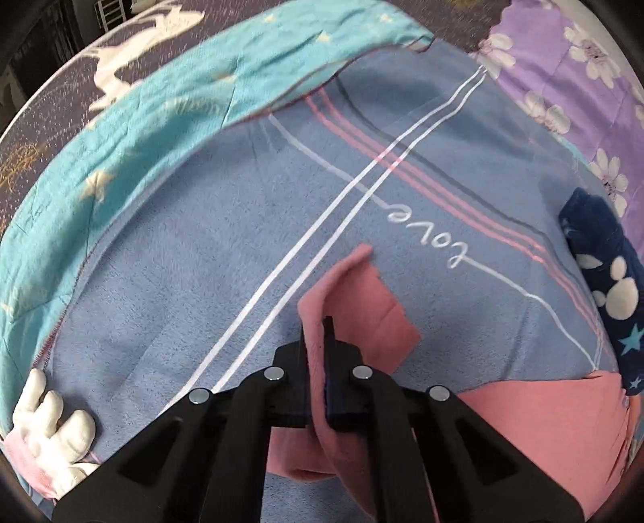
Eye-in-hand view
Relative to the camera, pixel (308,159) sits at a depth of 15.3 cm.
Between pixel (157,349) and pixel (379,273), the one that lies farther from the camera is pixel (379,273).
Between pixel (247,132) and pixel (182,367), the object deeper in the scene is pixel (247,132).
